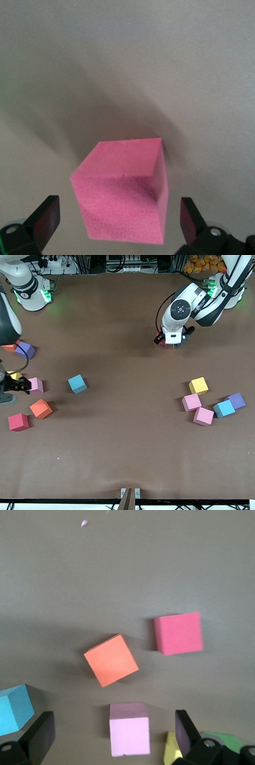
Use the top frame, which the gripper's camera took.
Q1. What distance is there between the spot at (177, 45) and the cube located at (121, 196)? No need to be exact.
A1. In the real scene, the spot at (177, 45) and the cube located at (121, 196) are separated by 5 in, point to point.

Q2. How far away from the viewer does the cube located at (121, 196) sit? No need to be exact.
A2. The cube located at (121, 196) lies at roughly 5 in from the camera.

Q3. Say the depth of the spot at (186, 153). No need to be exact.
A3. Along the camera's viewing axis, the spot at (186, 153) is 7 in out.

